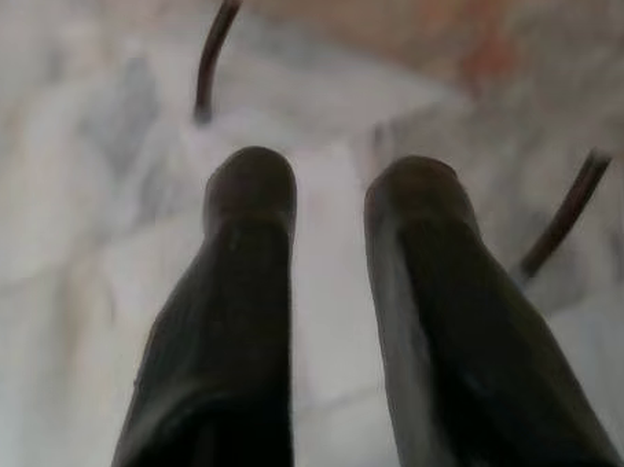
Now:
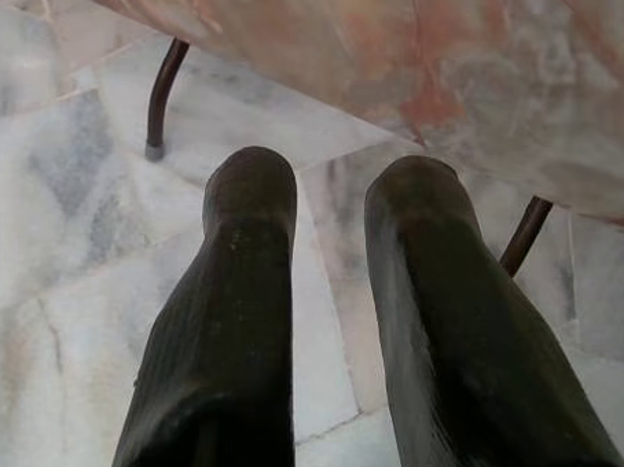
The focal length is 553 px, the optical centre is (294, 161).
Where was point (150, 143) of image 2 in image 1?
[198, 106]
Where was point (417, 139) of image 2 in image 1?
[473, 94]
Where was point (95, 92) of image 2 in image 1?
[143, 60]
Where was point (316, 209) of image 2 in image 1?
[363, 172]
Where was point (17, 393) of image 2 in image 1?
[74, 345]
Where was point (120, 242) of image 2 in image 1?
[169, 203]
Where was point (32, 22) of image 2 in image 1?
out of view
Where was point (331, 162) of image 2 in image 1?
[378, 126]
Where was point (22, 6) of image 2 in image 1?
out of view
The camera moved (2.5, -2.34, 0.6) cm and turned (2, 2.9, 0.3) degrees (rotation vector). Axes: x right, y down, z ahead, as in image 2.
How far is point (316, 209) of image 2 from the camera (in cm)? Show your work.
Match in image 1: (363, 172)
Lens distortion: small
Corrected for the turn = (363, 172) rotated by (-2, -2.9, -0.3) degrees = (335, 191)
Parallax in x = 335 - 316 = 19 px
Pixels from centre = 335 - 294 = 41 px
Depth = (focal length · move right - pixels from centre · move ahead) / parallax = (553 · 2.5 - 41 · 0.6) / 19 = (1382.5 - 24.6) / 19 = 1357.9 / 19 = 71.5 cm
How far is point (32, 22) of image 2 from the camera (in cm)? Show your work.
Match in image 1: out of view, so can't triangulate
Depth ≈ 86.0 cm
